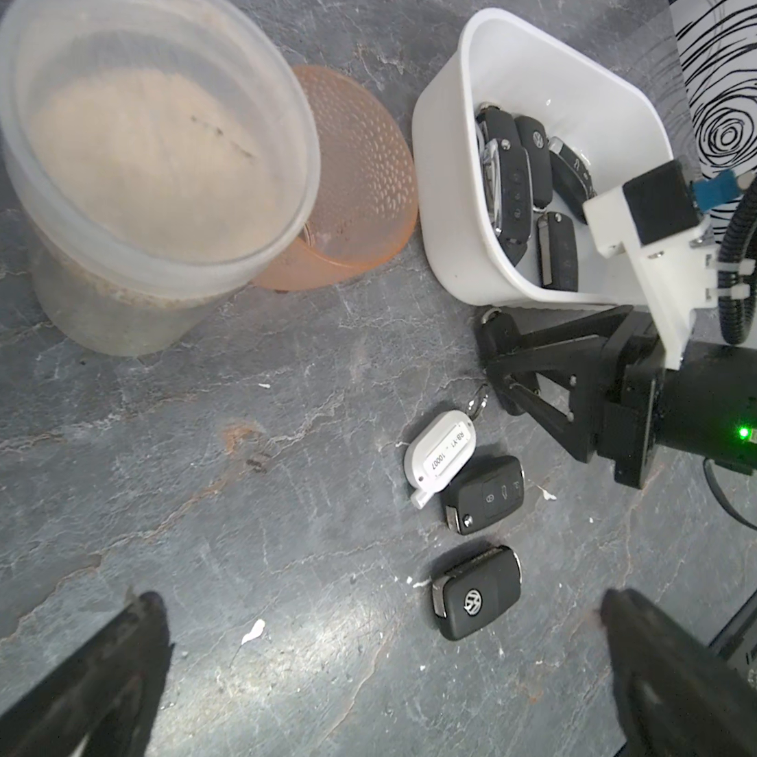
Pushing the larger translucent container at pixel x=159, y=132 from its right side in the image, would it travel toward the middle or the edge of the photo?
the edge
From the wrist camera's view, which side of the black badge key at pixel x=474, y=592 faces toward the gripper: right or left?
left
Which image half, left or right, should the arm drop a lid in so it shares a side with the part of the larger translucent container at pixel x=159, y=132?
left
